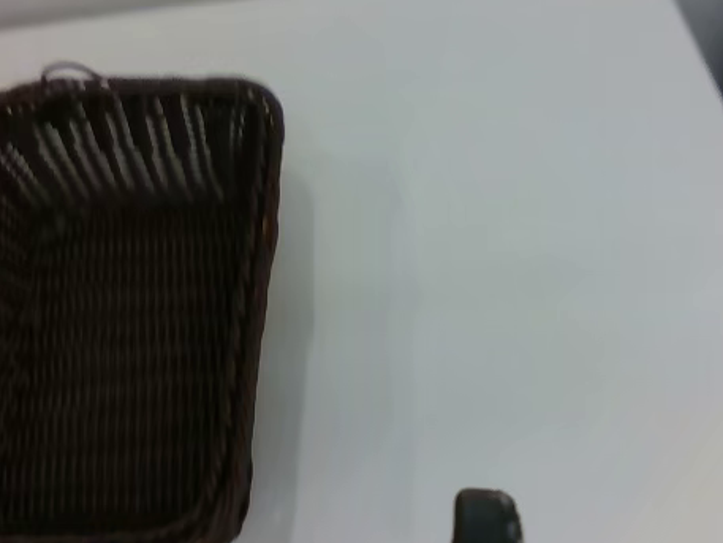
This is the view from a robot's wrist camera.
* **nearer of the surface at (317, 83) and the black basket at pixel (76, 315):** the black basket at pixel (76, 315)
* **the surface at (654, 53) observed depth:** 26 inches
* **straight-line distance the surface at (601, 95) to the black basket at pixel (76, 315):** 14 inches
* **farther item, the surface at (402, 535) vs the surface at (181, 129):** the surface at (181, 129)
